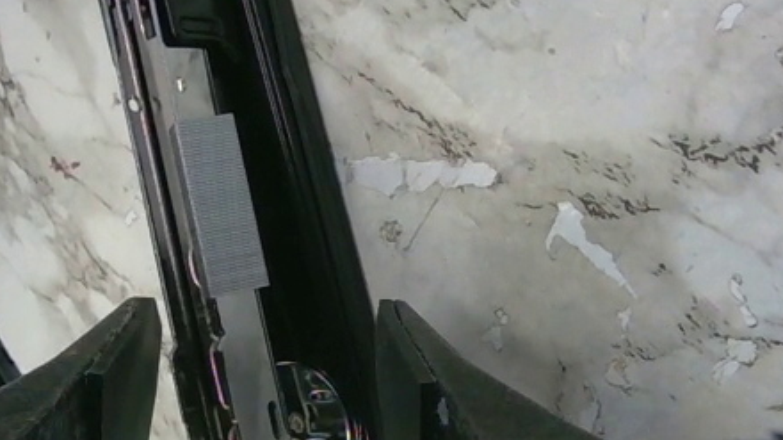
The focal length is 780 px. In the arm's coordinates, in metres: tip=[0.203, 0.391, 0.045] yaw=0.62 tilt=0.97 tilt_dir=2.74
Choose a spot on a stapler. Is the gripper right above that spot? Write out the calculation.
Stapler: pixel (258, 266)
Spot straight below the gripper: (337, 298)
Error right in the picture ≈ -0.010 m
Error up in the picture ≈ 0.008 m
Picture right, in the arm's axes = (cos(yaw), sin(yaw)) = (cos(0.62), sin(0.62)) = (0.814, 0.581)
Picture up, in the arm's axes = (-sin(yaw), cos(yaw)) = (-0.581, 0.814)
Move = error right × picture right + error up × picture up = -0.010 × (0.814, 0.581) + 0.008 × (-0.581, 0.814) = (-0.013, 0.001) m
Goal = tip + move = (0.203, 0.391) + (-0.013, 0.001) = (0.190, 0.392) m
Distance to move = √((-0.013)² + 0.001²) = 0.013 m
Lined up (within 0.02 m)? 0.013 < 0.02, so yes
